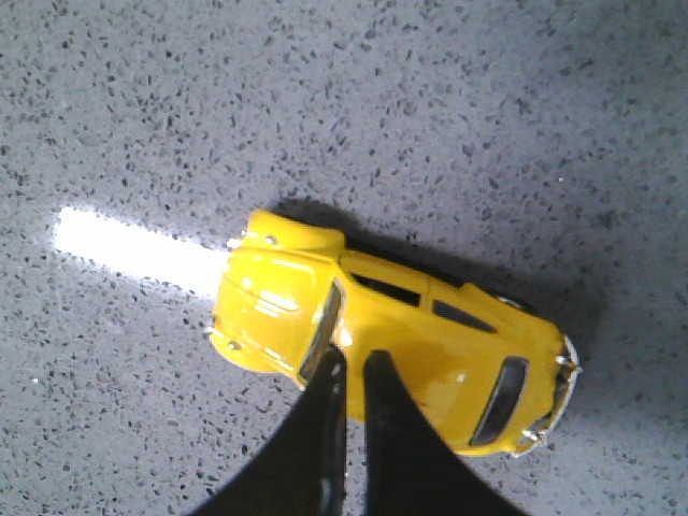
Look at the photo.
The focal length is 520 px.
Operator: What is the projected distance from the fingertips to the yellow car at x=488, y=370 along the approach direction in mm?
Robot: 16
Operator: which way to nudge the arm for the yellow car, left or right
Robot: right
